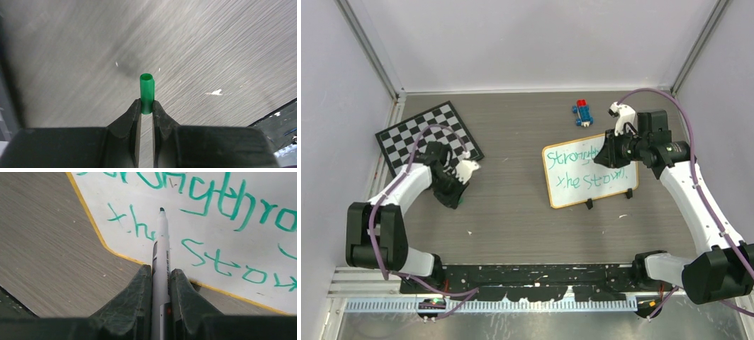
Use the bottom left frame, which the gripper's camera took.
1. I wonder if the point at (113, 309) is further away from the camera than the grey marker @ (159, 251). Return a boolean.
False
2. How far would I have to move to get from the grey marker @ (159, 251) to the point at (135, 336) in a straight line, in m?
Approximately 0.08 m.
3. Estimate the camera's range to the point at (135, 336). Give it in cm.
It's roughly 7 cm from the lens.
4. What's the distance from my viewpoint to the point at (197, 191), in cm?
Its depth is about 19 cm.
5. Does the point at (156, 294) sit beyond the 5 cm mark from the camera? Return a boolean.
True
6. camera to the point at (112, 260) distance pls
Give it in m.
Somewhere near 0.39 m.
